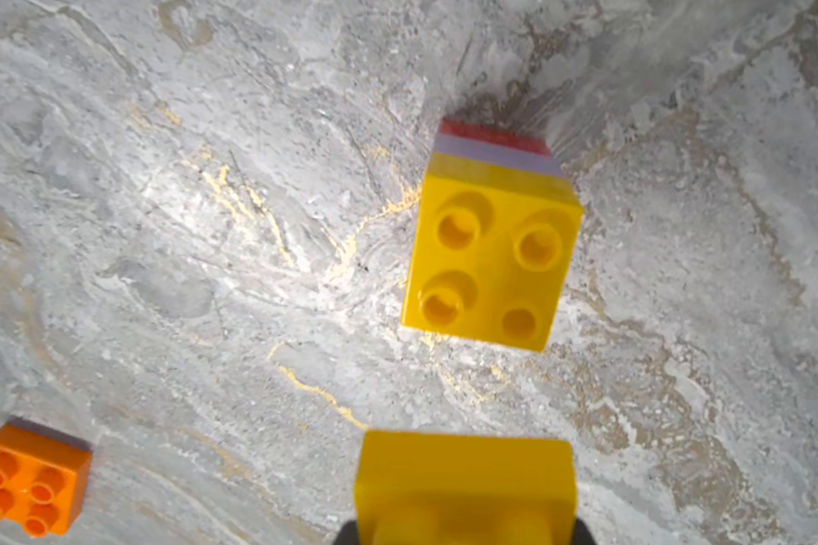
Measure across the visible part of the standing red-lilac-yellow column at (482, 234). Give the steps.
True size ≈ 3.0 cm
Edge pixels: (417, 221), (573, 253)
Apparent size = √((573 - 417)² + (253 - 221)²) = 159 px
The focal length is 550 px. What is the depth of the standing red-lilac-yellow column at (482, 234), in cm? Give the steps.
Depth = focal length × true size / apparent size = 550 × 3.0 / 159 = 10.4 cm
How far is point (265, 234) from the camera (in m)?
0.171
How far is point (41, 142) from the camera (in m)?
0.160
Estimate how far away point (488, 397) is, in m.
0.192
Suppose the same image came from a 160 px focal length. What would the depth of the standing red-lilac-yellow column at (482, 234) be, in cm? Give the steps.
Depth = focal length × true size / apparent size = 160 × 3.0 / 159 = 3.0 cm
